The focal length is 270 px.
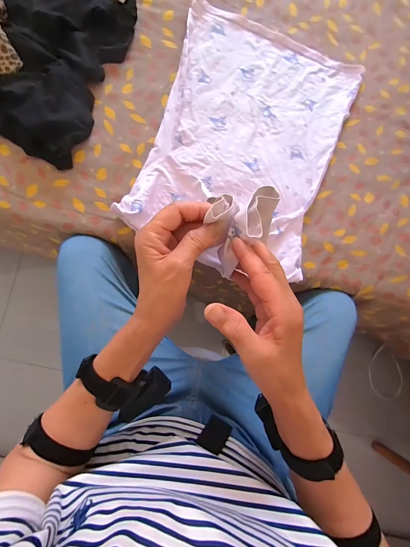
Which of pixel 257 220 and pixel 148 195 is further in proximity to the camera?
pixel 148 195

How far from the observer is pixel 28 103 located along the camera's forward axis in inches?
18.51

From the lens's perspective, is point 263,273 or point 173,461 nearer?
point 263,273

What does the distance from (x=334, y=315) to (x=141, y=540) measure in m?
0.443

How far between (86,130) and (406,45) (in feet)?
2.289

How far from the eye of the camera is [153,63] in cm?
54.6

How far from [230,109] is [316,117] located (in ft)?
0.577

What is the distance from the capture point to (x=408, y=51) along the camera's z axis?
2.047 feet

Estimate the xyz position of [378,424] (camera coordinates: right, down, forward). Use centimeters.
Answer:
(64.4, 56.9, 100.8)

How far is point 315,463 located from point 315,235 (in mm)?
401

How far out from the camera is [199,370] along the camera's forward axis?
445 millimetres

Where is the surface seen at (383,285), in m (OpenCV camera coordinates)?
(0.348, 0.027, 0.544)

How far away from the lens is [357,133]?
22.66 inches

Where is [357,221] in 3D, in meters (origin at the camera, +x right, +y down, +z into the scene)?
(0.301, -0.100, 0.555)

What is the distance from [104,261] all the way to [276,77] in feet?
1.650

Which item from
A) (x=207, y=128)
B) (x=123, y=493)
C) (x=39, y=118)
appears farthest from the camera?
(x=207, y=128)

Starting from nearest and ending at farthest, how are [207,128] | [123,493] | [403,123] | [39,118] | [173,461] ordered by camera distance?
[123,493], [173,461], [39,118], [207,128], [403,123]

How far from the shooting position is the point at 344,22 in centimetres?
60.6

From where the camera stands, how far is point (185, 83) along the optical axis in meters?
0.537

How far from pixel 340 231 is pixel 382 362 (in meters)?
0.758

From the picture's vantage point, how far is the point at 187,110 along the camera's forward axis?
534 mm

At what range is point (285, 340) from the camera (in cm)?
22.9

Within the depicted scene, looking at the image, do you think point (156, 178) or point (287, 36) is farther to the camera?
point (287, 36)
